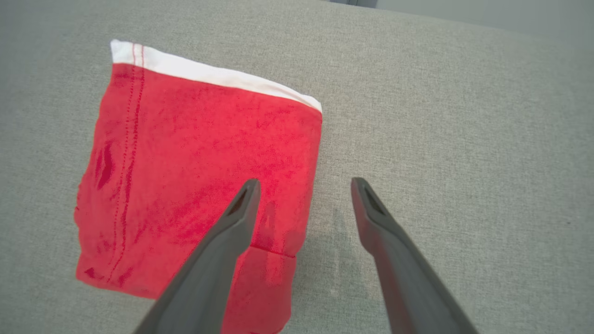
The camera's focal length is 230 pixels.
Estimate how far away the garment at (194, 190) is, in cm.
15.0
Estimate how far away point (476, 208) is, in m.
0.189
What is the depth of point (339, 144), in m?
0.203
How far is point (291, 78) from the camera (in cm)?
22.4
